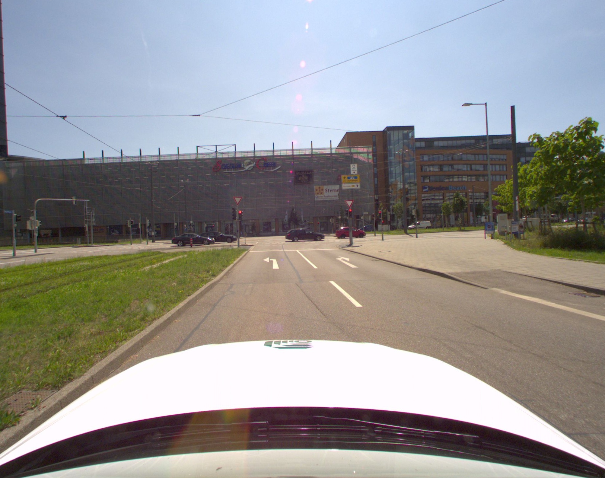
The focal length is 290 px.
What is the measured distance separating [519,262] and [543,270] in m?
1.59

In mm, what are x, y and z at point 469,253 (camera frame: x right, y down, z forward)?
(7571, 650, 13994)

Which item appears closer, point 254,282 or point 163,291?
point 163,291

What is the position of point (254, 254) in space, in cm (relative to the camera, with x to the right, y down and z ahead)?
(-323, 97, 1879)

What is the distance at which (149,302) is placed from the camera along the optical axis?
19.3 feet

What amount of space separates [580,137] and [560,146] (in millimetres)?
1080

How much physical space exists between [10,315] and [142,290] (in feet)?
8.80

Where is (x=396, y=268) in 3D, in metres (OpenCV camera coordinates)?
(3.55, 1.10, 11.65)

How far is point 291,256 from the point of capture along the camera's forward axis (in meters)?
17.0

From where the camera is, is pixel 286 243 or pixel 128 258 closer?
pixel 128 258

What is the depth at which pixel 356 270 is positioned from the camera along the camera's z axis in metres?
11.2

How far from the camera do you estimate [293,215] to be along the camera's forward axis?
71.8 m

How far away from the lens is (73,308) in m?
5.49

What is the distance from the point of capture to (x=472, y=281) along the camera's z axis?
8.45 metres

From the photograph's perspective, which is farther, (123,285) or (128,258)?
(128,258)

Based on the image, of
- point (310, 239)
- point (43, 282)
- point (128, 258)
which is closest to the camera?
point (43, 282)

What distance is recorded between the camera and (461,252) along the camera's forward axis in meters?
14.6

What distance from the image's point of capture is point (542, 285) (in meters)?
7.84

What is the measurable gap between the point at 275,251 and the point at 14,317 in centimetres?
1696

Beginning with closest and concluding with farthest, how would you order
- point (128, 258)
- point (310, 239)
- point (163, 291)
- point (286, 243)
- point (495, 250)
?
point (163, 291), point (495, 250), point (128, 258), point (286, 243), point (310, 239)

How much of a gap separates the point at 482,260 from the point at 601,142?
31.6 ft

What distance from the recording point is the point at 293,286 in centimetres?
800

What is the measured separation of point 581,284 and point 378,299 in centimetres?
511
